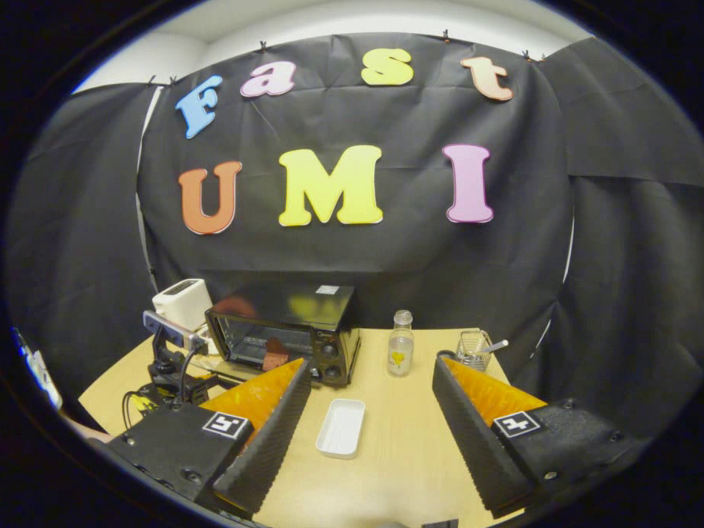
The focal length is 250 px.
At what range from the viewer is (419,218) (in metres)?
0.744

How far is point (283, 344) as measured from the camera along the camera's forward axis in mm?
612

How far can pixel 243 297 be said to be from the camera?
0.600 meters

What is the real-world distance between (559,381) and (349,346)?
87.7 cm

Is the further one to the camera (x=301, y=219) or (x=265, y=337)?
(x=301, y=219)

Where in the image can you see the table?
(404, 455)

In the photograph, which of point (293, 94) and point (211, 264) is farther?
point (211, 264)

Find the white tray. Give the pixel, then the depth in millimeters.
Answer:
(341, 428), 383 millimeters

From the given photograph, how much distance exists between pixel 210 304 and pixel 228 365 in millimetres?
365

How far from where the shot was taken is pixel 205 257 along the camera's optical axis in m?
0.877

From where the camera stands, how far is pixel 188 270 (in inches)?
35.68

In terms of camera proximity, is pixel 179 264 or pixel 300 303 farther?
pixel 179 264

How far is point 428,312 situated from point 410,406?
43.8 centimetres

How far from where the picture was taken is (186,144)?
746mm

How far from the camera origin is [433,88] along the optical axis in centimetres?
62.3

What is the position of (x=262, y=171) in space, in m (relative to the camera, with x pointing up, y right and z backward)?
(0.369, -0.318, -0.769)

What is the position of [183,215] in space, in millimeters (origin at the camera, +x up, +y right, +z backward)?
(232, -710, -836)

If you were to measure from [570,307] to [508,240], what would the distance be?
1.334 ft

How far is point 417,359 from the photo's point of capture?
613mm
